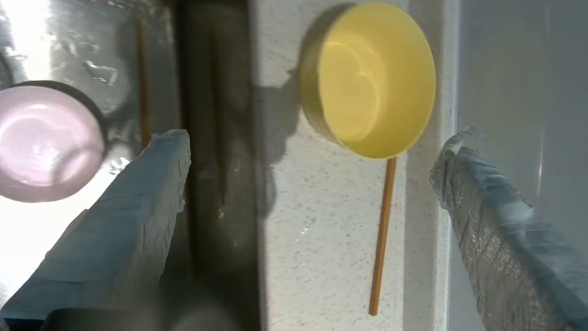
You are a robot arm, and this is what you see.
yellow-green bowl position in the image: (375, 79)
the point at (290, 237) camera range: 315 millimetres
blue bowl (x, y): no blue bowl visible
